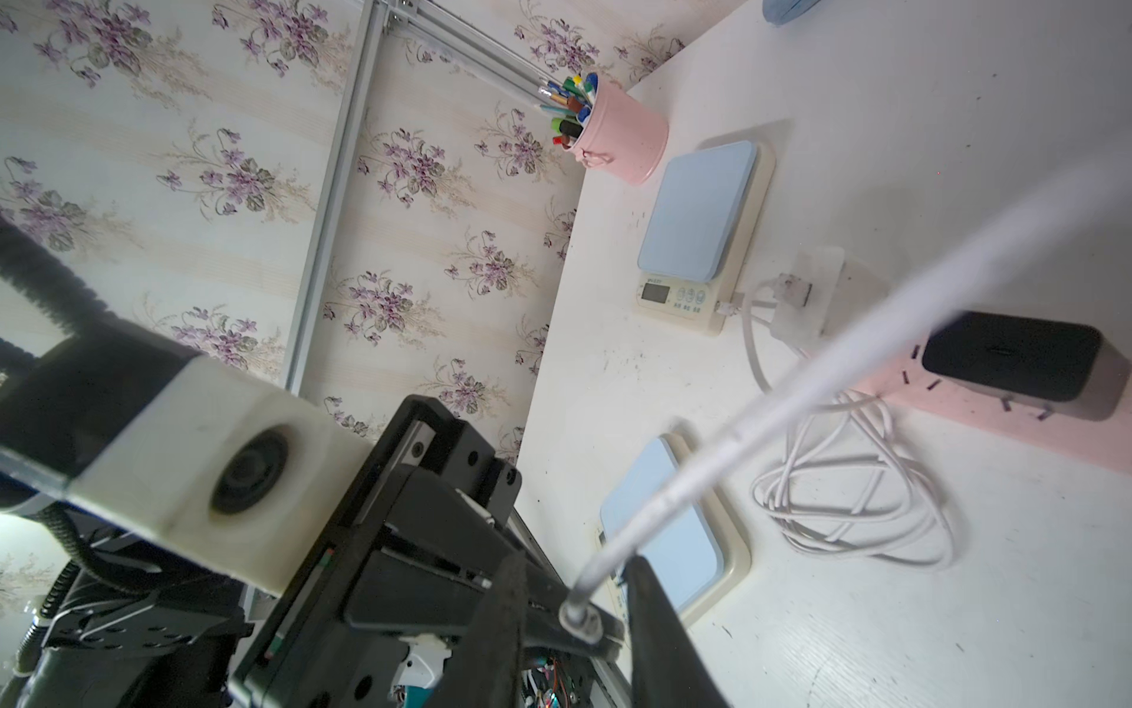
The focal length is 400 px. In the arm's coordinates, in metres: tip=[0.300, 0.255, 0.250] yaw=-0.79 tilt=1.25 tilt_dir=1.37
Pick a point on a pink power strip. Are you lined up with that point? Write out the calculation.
Pink power strip: at (1039, 431)
Spot straight below the gripper: (973, 569)
Offset right in the image ≈ 0.051 m
Offset up in the image ≈ 0.054 m
Image right, in the arm's axes = (cos(yaw), sin(yaw)) = (cos(-0.79), sin(-0.79)) = (0.704, -0.710)
Image up, in the arm's axes = (-sin(yaw), cos(yaw)) = (0.710, 0.704)
Move = offset right × image right + offset up × image up = 0.051 × (0.704, -0.710) + 0.054 × (0.710, 0.704) = (0.074, 0.002) m
Goal = tip + move = (0.300, 0.255) + (0.074, 0.002) = (0.374, 0.257) m
Length of the move = √(0.074² + 0.002²) = 0.074 m
Lined up (within 0.02 m)? 0.074 ≥ 0.02, so no
